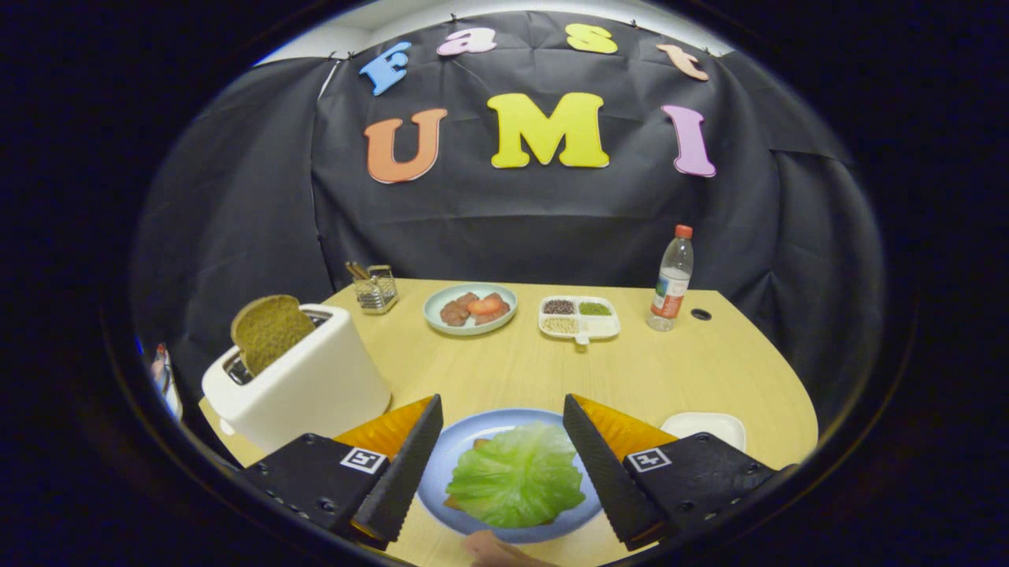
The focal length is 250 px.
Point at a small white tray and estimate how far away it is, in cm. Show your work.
Location: (597, 325)
Edge pixels: (537, 318), (619, 321)
Apparent size = sqrt((619 - 537)^2 + (321 - 318)^2) = 82 px
Actual size ≈ 16.7 cm
Distance = focal length * actual size / apparent size = 250 * 16.7 / 82 = 50.9 cm
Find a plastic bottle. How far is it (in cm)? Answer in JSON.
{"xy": [678, 258], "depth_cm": 39.5}
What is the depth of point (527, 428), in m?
0.26
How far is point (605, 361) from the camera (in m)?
0.39
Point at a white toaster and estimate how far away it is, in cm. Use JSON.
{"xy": [317, 392], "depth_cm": 17.2}
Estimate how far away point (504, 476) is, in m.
0.19
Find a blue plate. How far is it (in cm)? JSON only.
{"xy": [482, 426], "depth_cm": 26.0}
